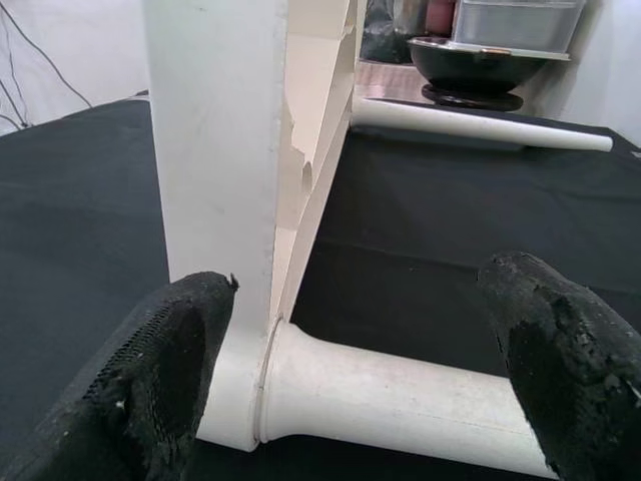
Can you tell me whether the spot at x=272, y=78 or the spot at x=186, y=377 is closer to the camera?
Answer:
the spot at x=186, y=377
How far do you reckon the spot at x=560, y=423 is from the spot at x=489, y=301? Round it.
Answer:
0.03 m
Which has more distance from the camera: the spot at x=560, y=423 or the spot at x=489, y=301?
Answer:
the spot at x=489, y=301
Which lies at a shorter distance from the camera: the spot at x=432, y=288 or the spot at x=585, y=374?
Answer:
the spot at x=585, y=374
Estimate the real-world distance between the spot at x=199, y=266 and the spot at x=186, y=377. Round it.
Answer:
0.08 m
